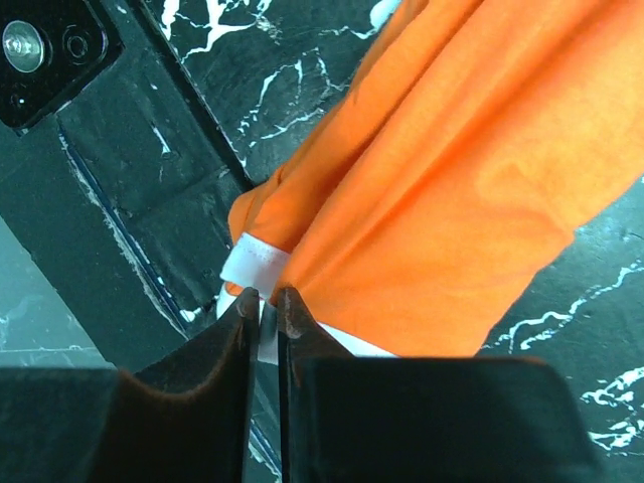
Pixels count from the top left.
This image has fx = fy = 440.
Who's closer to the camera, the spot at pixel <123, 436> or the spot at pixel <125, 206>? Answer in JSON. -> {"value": "spot at pixel <123, 436>"}
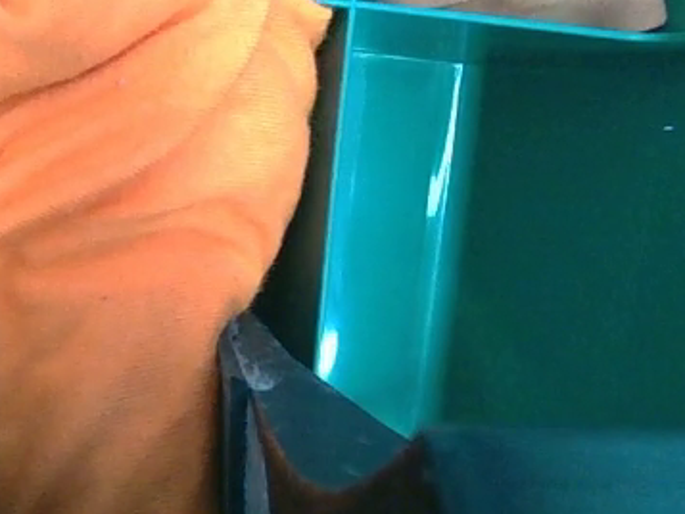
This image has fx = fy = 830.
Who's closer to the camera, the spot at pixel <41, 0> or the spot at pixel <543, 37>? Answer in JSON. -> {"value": "spot at pixel <41, 0>"}
